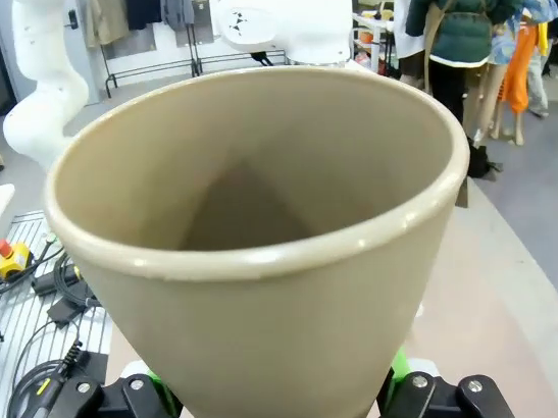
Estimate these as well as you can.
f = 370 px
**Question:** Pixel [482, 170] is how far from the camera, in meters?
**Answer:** About 2.090 meters.

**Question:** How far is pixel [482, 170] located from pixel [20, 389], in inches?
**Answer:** About 95.7 inches.

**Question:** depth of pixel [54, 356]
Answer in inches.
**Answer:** About 23.6 inches.

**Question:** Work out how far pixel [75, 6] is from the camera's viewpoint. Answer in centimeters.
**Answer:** About 269.0 centimeters.

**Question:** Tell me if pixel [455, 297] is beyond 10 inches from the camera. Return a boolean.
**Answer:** True

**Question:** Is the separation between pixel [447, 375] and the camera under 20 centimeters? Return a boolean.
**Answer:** False

